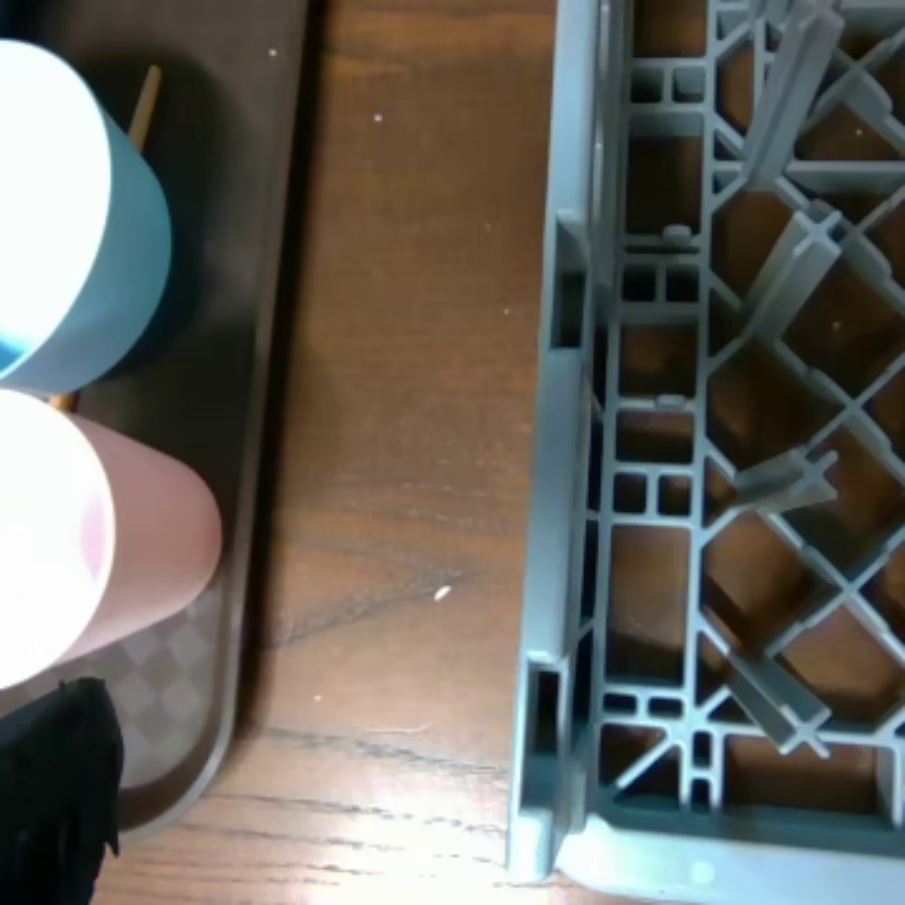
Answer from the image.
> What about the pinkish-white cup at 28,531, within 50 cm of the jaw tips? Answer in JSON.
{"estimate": true}
